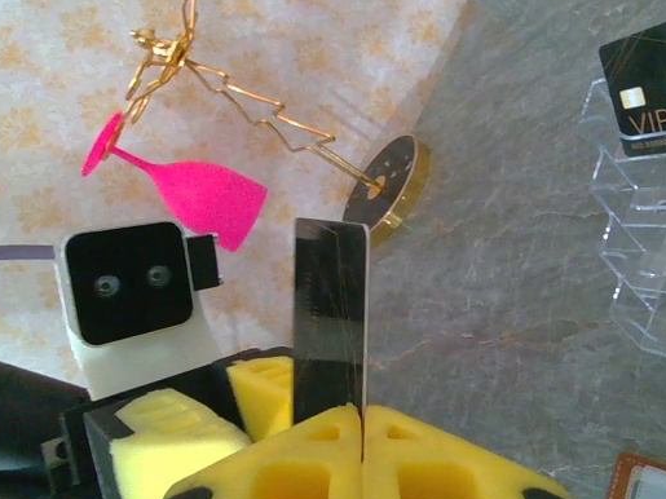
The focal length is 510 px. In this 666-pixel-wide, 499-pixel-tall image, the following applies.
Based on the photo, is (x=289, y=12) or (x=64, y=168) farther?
(x=289, y=12)

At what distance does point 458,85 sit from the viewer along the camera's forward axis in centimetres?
61.6

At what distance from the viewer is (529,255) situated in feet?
1.192

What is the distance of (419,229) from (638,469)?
32.7 centimetres

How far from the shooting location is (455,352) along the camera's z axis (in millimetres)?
385

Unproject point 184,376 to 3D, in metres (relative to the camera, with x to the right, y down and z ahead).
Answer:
(-0.054, 0.046, 0.189)

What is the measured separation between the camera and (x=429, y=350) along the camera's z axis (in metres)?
0.413

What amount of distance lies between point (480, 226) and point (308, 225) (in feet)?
1.133

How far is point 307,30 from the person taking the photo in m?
0.706

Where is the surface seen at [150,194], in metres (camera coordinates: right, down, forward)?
(-0.231, -0.070, 0.657)

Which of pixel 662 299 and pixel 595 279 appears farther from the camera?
pixel 595 279

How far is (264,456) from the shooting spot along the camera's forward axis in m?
0.073

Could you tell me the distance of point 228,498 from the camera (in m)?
0.063

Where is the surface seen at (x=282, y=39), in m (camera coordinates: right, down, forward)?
(-0.069, -0.290, 0.696)

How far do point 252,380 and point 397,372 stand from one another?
0.960 feet

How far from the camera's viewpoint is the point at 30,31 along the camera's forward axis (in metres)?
0.598

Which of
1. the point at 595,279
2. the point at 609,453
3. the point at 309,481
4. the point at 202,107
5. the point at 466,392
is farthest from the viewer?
the point at 202,107

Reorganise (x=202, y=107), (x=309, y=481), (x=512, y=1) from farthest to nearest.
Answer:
(x=202, y=107) → (x=512, y=1) → (x=309, y=481)

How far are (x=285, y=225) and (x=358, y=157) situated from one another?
15.1 centimetres

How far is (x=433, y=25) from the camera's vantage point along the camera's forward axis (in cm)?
77.3

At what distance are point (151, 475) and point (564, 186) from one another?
340 mm

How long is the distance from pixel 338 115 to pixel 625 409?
0.576 m

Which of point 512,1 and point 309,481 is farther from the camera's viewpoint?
point 512,1
